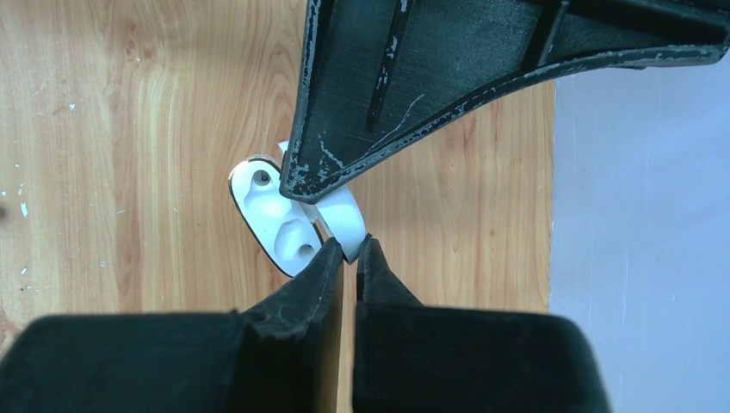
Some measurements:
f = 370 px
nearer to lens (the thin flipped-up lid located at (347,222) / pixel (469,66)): pixel (469,66)
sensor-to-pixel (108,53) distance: 242 millimetres
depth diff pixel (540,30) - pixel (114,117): -151 millimetres
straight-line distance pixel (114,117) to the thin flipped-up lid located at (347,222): 209 millimetres
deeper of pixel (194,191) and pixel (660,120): pixel (660,120)
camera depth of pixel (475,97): 102 millimetres
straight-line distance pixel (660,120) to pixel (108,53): 465 millimetres
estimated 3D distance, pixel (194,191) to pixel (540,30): 245 millimetres
